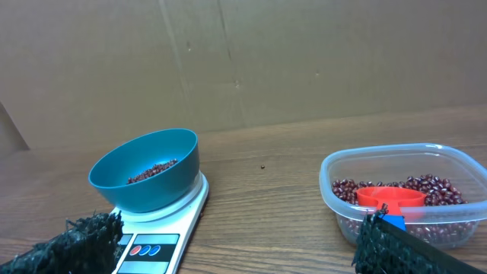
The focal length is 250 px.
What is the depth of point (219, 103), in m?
0.642
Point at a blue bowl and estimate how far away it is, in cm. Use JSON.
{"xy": [144, 196], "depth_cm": 32.3}
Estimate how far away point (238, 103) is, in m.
0.631
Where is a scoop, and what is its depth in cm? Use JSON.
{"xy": [393, 193], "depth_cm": 26.8}
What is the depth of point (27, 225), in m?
0.456
